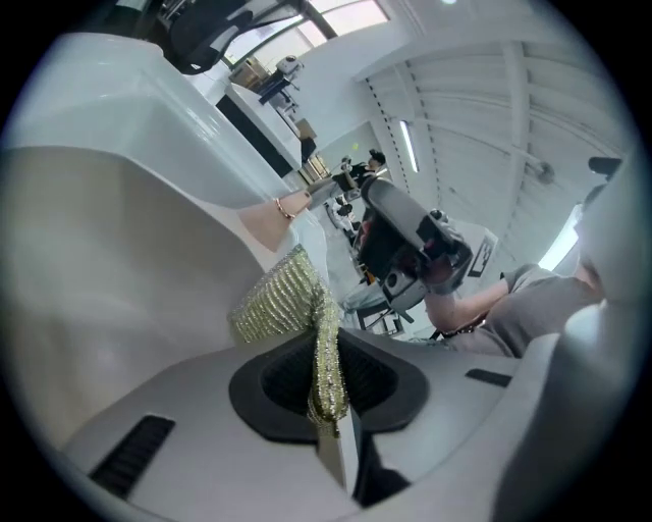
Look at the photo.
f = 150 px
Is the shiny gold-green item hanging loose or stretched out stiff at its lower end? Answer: Its lower end is bunched up and hanging down loosely.
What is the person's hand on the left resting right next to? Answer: The shiny gold-green fabric item
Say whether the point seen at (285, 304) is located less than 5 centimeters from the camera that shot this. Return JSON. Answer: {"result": false}
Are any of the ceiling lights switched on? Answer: Yes, they're lit
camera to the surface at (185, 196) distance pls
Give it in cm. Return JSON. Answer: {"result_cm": 8.5}
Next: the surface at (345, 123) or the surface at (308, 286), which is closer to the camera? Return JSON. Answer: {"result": "surface at (308, 286)"}
